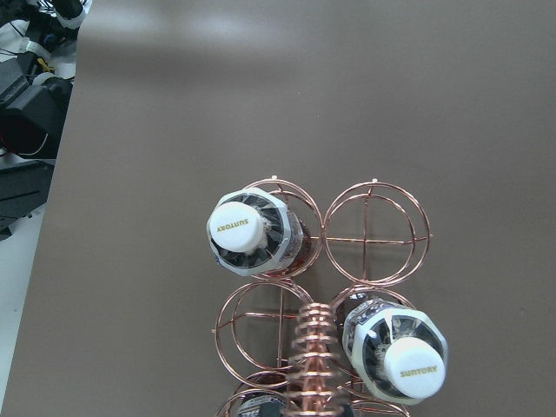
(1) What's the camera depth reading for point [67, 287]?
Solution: Roughly 48.2 cm.
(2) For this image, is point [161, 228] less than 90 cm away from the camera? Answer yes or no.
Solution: yes
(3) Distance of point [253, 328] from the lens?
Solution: Depth: 45.3 cm.
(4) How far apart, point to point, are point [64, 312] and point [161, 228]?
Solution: Around 15.2 cm.
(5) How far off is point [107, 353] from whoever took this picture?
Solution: I'd say 46.8 cm.
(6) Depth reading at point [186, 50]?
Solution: Point [186, 50] sits about 50.3 cm away.
